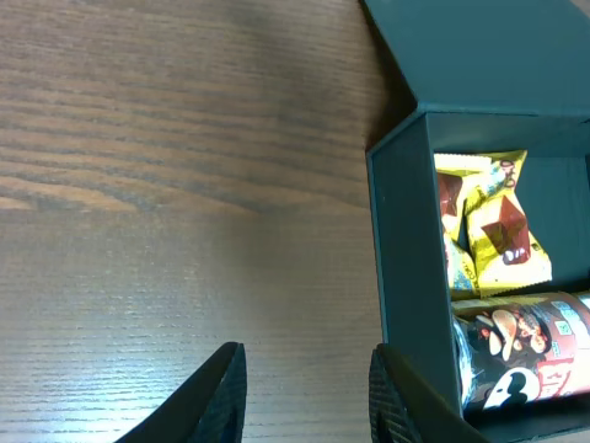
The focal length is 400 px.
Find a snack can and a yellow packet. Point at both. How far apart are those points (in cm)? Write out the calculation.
Snack can: pixel (530, 337), depth ≈ 22.5 cm
Yellow packet: pixel (511, 257), depth ≈ 26.3 cm
Offset in the image plane ≈ 4.3 cm
Depth offset = 26.3 - 22.5 = 3.8 cm
Straight-line distance = √(offset in the image plane² + depth offset²) = √(4.3² + 3.8²) = 5.7 cm
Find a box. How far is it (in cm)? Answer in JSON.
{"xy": [525, 81], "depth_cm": 25.2}
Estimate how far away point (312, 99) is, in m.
0.295
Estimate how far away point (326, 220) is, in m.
0.283
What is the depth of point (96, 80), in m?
0.262
